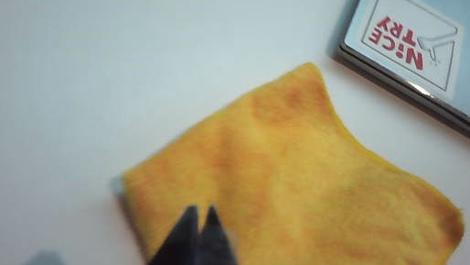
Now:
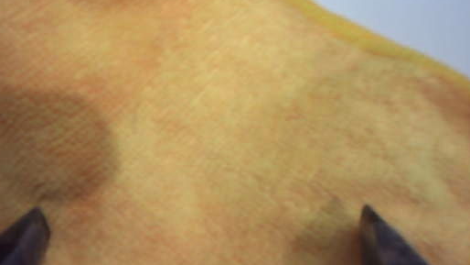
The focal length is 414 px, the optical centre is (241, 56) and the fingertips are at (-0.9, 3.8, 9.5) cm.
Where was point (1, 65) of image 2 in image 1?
[227, 139]
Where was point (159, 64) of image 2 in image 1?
[287, 156]
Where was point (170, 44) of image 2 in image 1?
[292, 147]
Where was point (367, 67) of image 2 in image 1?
[386, 176]
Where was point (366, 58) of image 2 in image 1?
[385, 172]
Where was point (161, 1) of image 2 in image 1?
[289, 126]
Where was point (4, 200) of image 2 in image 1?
[220, 203]
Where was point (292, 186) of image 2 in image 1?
[349, 225]
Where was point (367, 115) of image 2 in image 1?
[386, 197]
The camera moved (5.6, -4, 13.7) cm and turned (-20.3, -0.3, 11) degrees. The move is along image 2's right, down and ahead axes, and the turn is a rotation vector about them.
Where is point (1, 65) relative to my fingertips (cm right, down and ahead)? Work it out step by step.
Match in image 1: (227, 139)
Lens distortion: small
Without the rotation = (227, 139) rotated by (20.3, 0.3, -11) degrees = (231, -7)
Disparity in x = 231 − 1 = 230 px
Pixels from centre = 231 − 241 = -10 px
Depth = (focal length × move right − pixels from centre × move ahead) / disparity = (414 × 5.6 − (-10) × 13.7) / 230 = (2318.4 − (-137)) / 230 = 2455.4 / 230 = 10.7 cm
Right of the camera = (x − centre x) × depth / focal length = (1 − 241) × 10.7 / 414 = -6.2 cm
Down from the camera = (y − centre y) × depth / focal length = (65 − 56) × 10.7 / 414 = 0.2 cm
Offset = (right, down, depth) − fingertips = (-6.2, 0.2, 10.7) − (-0.9, 3.8, 9.5) = (-5.3, -3.6, 1.2) cm
Between the fingers? no
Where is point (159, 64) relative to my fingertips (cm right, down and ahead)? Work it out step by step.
Match in image 1: (287, 156)
Lens distortion: small
Without the rotation = (287, 156) rotated by (20.3, 0.3, -11) degrees = (292, -3)
Disparity in x = 292 − 159 = 133 px
Pixels from centre = 292 − 241 = 51 px
Depth = (focal length × move right − pixels from centre × move ahead) / disparity = (414 × 5.6 − 51 × 13.7) / 133 = (2318.4 − 698.7) / 133 = 1619.7 / 133 = 12.2 cm
Right of the camera = (x − centre x) × depth / focal length = (159 − 241) × 12.2 / 414 = -2.4 cm
Down from the camera = (y − centre y) × depth / focal length = (64 − 56) × 12.2 / 414 = 0.2 cm
Offset = (right, down, depth) − fingertips = (-2.4, 0.2, 12.2) − (-0.9, 3.8, 9.5) = (-1.5, -3.6, 2.7) cm
Between the fingers? no
